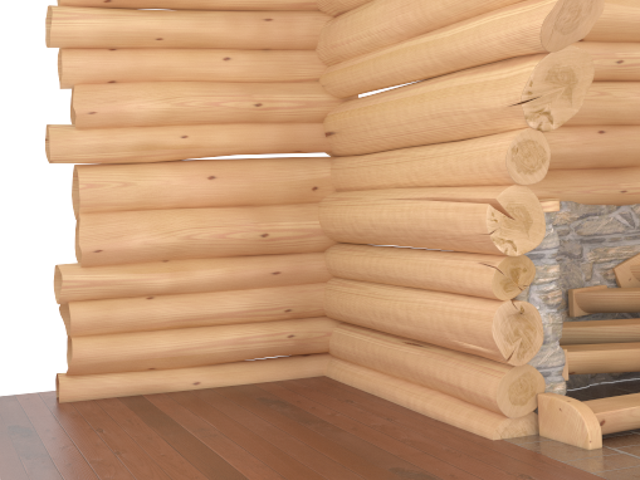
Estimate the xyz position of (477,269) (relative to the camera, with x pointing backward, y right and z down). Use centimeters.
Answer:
(-739, 104, 19)

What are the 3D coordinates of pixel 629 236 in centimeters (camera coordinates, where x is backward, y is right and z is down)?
(-910, 252, -3)

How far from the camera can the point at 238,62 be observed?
972 centimetres

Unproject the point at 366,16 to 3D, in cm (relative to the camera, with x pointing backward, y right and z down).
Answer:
(-884, 37, -179)

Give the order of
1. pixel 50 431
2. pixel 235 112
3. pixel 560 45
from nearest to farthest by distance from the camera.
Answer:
pixel 560 45
pixel 50 431
pixel 235 112

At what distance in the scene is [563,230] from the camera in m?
8.77

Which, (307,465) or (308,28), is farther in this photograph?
(308,28)

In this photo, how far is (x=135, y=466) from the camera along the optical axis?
22.9 feet

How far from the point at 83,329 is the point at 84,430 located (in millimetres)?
1387

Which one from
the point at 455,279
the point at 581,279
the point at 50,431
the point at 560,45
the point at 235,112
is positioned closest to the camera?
the point at 560,45

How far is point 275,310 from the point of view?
9.93 metres

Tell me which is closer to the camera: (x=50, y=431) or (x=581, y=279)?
(x=50, y=431)

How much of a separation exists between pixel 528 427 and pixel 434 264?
1354mm

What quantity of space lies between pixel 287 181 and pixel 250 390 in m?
1.86

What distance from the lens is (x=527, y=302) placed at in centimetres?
720

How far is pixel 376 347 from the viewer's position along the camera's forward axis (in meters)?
9.10

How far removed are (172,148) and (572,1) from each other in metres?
4.32

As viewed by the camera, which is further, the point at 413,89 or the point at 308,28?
the point at 308,28

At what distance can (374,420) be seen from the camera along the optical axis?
8023mm

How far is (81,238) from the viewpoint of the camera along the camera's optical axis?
30.4 feet

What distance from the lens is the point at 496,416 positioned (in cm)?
735

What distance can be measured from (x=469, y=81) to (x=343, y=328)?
3167 mm

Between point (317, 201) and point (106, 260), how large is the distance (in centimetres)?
199
